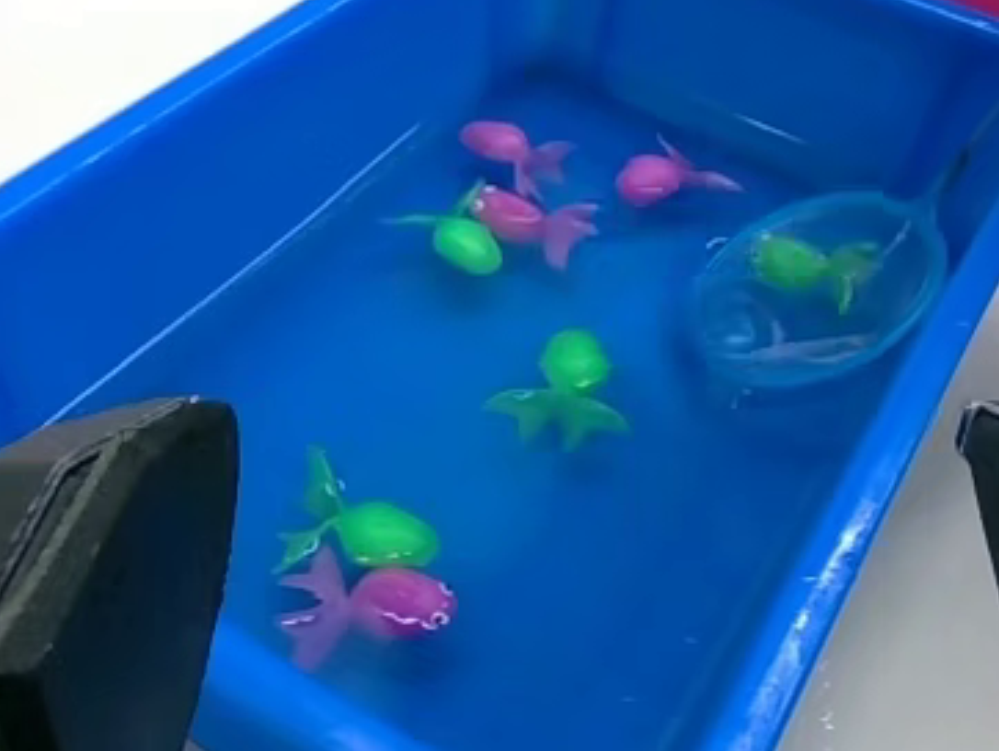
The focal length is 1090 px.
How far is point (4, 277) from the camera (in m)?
0.230
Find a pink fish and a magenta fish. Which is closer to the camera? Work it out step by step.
Pink fish: pixel (393, 606), depth ≈ 23.5 cm
Magenta fish: pixel (495, 139), depth ≈ 35.1 cm
Compare the depths: 23.5 < 35.1
Closer: pink fish
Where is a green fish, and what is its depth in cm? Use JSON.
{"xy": [575, 365], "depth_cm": 29.2}
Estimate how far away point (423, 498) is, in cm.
26.9
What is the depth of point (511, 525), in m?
0.268
